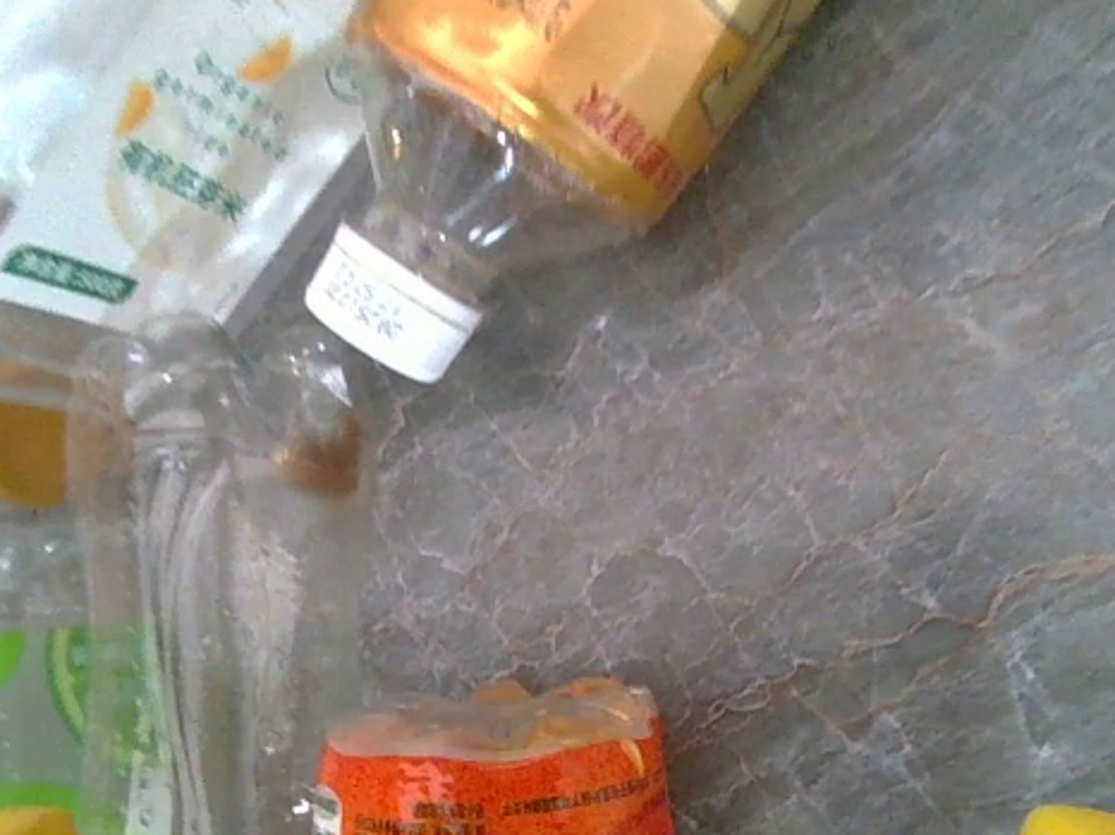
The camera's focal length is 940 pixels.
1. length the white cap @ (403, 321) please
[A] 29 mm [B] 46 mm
A
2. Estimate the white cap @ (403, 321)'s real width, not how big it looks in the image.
17 mm
